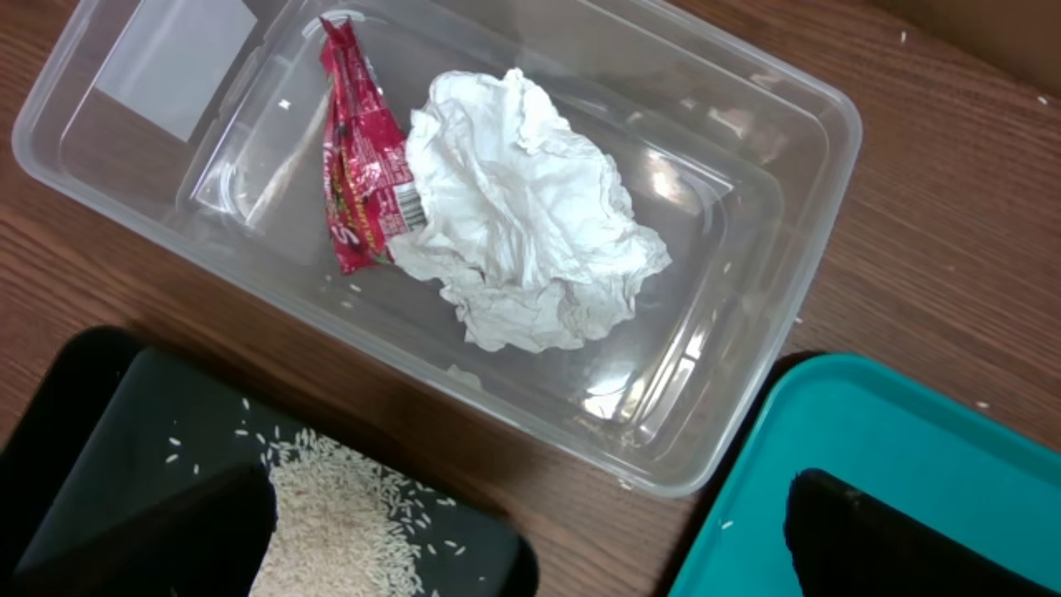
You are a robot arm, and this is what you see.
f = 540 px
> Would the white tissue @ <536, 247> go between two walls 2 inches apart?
No.
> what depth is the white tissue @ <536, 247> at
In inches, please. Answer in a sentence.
Along the camera's viewing axis, the white tissue @ <536, 247> is 11.3 inches out.
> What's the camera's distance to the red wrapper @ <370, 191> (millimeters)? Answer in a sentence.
The red wrapper @ <370, 191> is at a depth of 297 millimeters.
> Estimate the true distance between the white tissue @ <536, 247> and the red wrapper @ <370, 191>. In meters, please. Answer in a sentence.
Measured point to point, the white tissue @ <536, 247> and the red wrapper @ <370, 191> are 0.097 meters apart.
